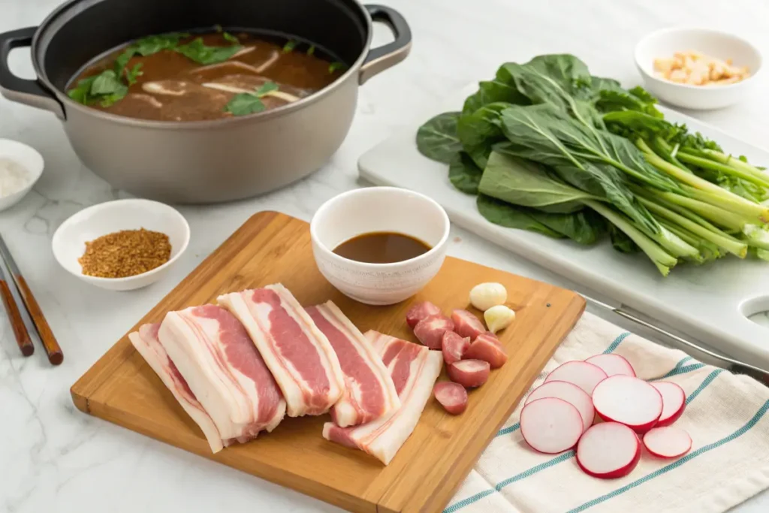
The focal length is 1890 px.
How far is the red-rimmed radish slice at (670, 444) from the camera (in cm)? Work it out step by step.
Opposite edges: (643, 444), (692, 440)
Physical span ≈ 3.2 cm
Apparent span = sqrt((692 - 643)^2 + (444 - 440)^2) = 49 px
Distance = focal length * physical span / apparent span = 1890 * 3.2 / 49 = 123.4 cm
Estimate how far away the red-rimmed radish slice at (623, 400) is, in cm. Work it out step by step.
Opposite edges: (594, 388), (661, 414)
Physical span ≈ 4.8 cm
Apparent span = sqrt((661 - 594)^2 + (414 - 388)^2) = 72 px
Distance = focal length * physical span / apparent span = 1890 * 4.8 / 72 = 126.0 cm
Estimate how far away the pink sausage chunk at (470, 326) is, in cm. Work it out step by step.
Opposite edges: (452, 310), (478, 335)
Physical span ≈ 2.5 cm
Apparent span = sqrt((478 - 452)^2 + (335 - 310)^2) = 36 px
Distance = focal length * physical span / apparent span = 1890 * 2.5 / 36 = 131.2 cm
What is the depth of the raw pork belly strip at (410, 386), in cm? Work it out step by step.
Opposite edges: (408, 341), (359, 449)
Physical span ≈ 8.0 cm
Apparent span = sqrt((408 - 359)^2 + (449 - 341)^2) = 119 px
Distance = focal length * physical span / apparent span = 1890 * 8.0 / 119 = 127.1 cm
